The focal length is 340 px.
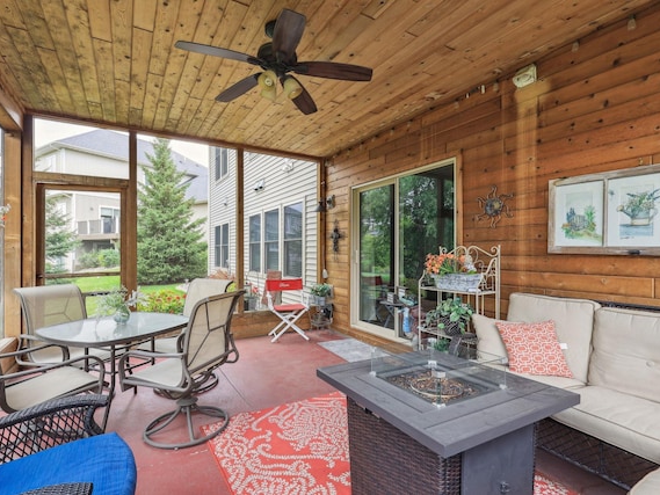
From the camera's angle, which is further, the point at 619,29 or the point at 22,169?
the point at 22,169

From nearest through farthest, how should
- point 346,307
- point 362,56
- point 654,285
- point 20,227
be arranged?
point 654,285
point 362,56
point 20,227
point 346,307

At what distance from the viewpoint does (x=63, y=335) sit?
8.03ft

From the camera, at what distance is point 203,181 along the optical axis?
32.3 ft

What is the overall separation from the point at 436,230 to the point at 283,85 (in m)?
2.45

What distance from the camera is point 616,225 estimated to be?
2571 mm

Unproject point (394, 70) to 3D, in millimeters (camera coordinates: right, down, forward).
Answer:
(593, -1633, 3155)

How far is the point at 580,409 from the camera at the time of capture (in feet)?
6.49

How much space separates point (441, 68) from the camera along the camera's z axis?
3.16 meters

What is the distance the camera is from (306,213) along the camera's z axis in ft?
20.4

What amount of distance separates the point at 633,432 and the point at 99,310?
145 inches

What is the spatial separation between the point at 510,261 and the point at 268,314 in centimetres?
360

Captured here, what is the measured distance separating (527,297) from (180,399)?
2950 millimetres

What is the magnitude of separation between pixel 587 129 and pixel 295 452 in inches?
128

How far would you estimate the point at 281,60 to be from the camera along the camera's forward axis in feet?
7.61

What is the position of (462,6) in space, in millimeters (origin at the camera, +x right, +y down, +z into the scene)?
(891, -1633, 2333)

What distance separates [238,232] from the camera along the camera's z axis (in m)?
5.19

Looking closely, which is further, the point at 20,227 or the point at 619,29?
the point at 20,227

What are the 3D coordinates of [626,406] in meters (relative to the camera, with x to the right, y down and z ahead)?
(1.67, 0.90, 1.97)

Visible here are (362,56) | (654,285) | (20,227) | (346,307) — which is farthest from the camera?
(346,307)

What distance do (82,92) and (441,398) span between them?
14.1 feet

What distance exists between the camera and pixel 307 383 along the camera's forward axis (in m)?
3.47

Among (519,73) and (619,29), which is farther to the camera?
(519,73)
